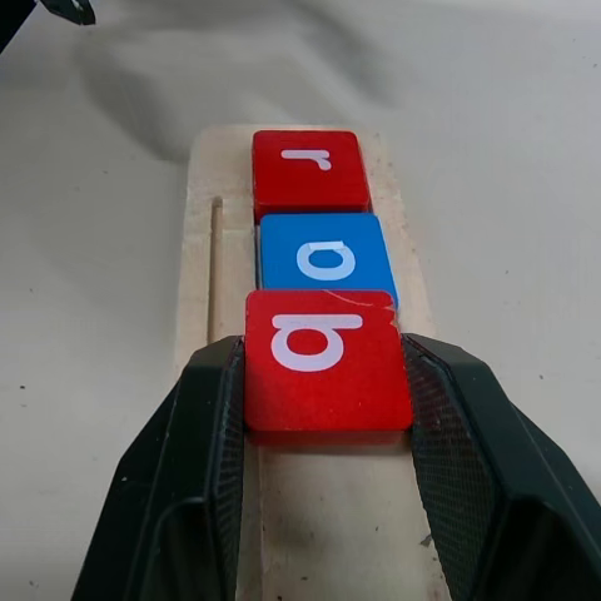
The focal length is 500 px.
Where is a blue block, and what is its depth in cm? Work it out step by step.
Location: (312, 251)
Edge pixels: (261, 259), (388, 259)
Size in the image = 388 - 261 = 127 px
Physical size ≈ 3.0 cm
Depth = focal length · physical size / size in the image = 500 · 3.0 / 127 = 11.8 cm
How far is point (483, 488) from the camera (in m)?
0.060
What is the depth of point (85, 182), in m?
0.146
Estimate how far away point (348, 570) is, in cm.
8.5
